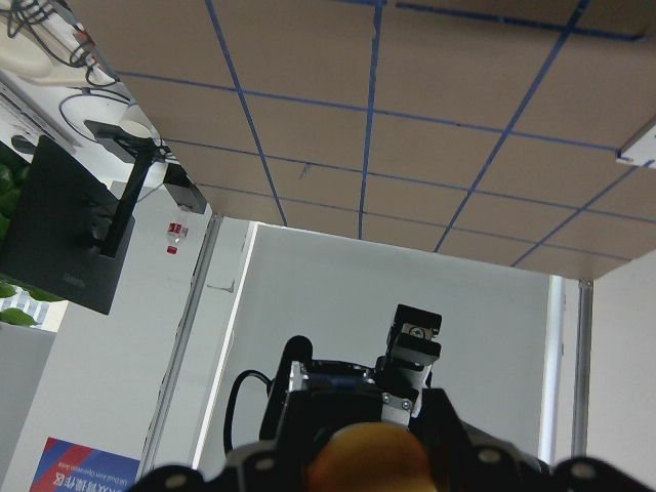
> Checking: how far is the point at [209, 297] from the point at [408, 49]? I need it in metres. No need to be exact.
About 2.08 metres.
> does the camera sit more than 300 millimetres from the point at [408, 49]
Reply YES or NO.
YES
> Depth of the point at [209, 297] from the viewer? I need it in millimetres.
The camera is 2536 millimetres from the point at [209, 297].
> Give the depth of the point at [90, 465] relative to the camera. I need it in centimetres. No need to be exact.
About 229 centimetres from the camera.
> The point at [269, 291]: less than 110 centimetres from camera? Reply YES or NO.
NO
